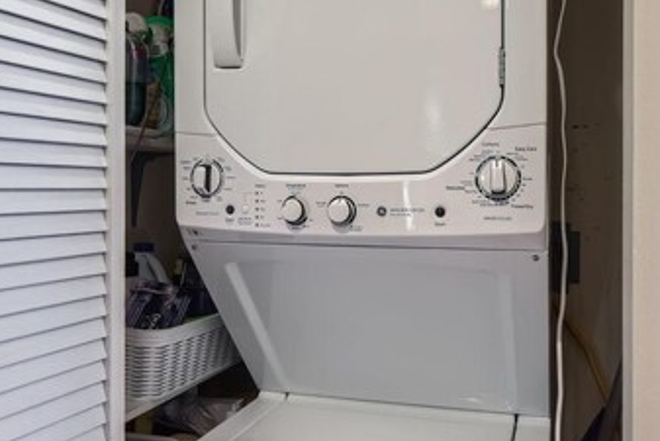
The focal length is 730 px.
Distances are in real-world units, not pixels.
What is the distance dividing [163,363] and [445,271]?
27.4 inches

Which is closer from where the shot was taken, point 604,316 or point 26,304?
point 26,304

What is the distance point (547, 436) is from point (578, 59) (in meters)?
1.03

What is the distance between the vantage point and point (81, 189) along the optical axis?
131cm

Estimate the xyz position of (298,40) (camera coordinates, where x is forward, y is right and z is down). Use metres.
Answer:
(1.53, -0.07, -0.38)

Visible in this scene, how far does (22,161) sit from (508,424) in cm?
120

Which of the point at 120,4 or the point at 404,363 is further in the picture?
the point at 404,363

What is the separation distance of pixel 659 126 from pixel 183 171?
1.11m

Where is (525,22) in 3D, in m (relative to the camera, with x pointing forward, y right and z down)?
(1.34, 0.37, -0.37)

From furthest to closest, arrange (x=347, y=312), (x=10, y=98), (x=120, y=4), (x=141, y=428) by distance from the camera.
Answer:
(x=141, y=428), (x=347, y=312), (x=120, y=4), (x=10, y=98)

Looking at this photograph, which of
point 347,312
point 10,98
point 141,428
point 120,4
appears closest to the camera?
point 10,98

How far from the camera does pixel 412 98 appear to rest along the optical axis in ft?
4.72

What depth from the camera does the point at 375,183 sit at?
1476 mm

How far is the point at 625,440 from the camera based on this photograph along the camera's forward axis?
2.78 ft

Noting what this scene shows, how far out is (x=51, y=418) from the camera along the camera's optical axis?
1.27 meters

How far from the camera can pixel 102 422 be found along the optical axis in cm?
140

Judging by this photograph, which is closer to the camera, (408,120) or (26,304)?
(26,304)

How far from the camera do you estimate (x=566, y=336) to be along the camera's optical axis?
2064mm

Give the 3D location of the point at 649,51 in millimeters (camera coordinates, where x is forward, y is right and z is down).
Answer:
(786, 354, -187)

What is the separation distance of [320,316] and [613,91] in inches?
40.3

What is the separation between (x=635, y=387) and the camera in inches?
32.3

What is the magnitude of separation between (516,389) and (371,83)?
0.78 meters

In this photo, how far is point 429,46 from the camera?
1416 mm
